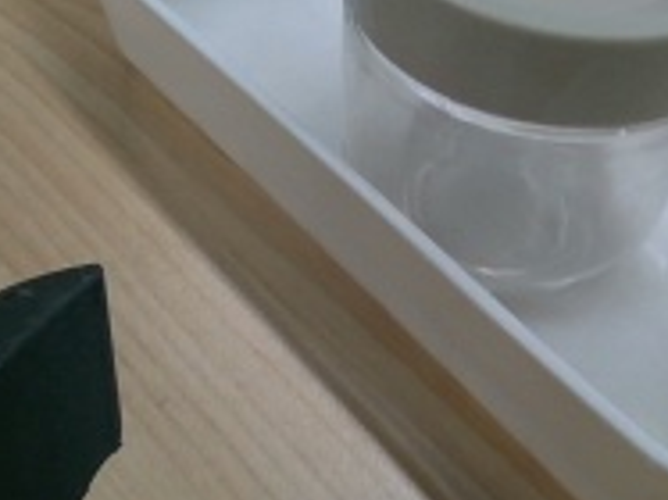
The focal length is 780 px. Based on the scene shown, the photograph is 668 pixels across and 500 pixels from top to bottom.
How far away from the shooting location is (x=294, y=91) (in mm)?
240

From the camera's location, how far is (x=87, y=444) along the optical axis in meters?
0.087

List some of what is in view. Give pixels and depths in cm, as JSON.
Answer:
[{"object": "jar", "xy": [551, 58], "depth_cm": 11.9}]

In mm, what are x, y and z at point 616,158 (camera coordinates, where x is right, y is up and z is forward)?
(56, 18, 149)

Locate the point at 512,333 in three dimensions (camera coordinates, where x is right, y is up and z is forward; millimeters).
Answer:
(31, -14, 132)

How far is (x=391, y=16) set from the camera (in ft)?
0.435

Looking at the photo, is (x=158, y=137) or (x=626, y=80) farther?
(x=158, y=137)

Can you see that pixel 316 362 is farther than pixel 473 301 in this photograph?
Yes

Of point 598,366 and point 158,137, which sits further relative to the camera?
point 158,137

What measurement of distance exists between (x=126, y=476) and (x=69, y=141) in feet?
0.343

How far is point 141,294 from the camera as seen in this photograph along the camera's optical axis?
0.650 feet

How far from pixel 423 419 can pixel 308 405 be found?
0.087ft

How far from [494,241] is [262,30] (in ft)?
0.410

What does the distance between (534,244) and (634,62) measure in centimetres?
6.1

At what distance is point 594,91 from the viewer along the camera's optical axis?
12.3cm

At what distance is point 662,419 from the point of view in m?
0.176

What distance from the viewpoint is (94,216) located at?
213 mm

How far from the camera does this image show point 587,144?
141 millimetres
